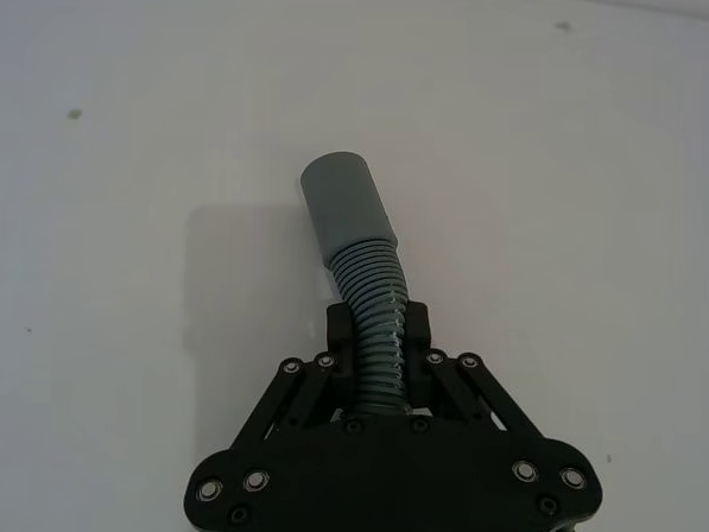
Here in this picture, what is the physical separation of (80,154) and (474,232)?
7.21 inches

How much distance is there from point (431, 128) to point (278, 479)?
0.613 feet

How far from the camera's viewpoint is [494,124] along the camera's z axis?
24.6 cm

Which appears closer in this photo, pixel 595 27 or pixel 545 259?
pixel 545 259

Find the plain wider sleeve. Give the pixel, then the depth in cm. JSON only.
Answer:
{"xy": [344, 197], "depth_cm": 17.8}

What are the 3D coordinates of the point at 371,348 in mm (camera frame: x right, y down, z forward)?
(6, 28, 157)

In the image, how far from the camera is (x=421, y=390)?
148 mm

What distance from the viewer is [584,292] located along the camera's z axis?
0.708 ft

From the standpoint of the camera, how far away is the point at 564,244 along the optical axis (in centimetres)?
22.4

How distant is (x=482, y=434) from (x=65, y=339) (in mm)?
156

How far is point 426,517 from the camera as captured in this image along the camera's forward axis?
99 millimetres

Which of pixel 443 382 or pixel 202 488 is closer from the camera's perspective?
pixel 202 488

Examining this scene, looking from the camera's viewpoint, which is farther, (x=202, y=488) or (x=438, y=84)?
(x=438, y=84)

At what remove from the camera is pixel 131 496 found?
0.162m

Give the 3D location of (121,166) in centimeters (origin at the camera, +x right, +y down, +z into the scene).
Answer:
(-10.4, -4.4, 20.8)

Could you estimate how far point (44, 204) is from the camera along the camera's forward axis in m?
0.197

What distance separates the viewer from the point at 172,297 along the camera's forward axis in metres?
0.190

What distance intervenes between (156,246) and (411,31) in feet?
0.598
